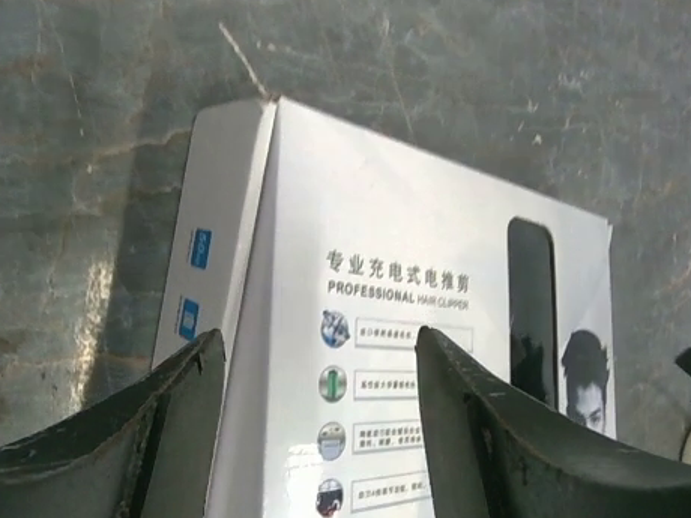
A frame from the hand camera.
The image puts the point at (18, 180) at a depth of 21.6 cm.
The image puts the point at (78, 281) at a depth of 23.4 cm.
The image puts the point at (421, 62) at a depth of 34.3 cm.
The image puts the point at (654, 305) at a depth of 59.0 cm.
The image puts the point at (666, 362) at a depth of 62.6 cm.
The image puts the point at (227, 222) at a depth of 21.8 cm.
